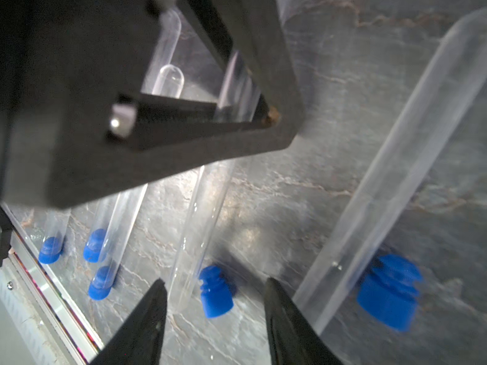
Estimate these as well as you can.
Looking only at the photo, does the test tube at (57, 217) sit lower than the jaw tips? no
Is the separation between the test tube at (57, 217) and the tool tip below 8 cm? no
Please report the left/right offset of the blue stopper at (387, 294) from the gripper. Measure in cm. right: 6.0
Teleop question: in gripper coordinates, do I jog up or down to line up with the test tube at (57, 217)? down
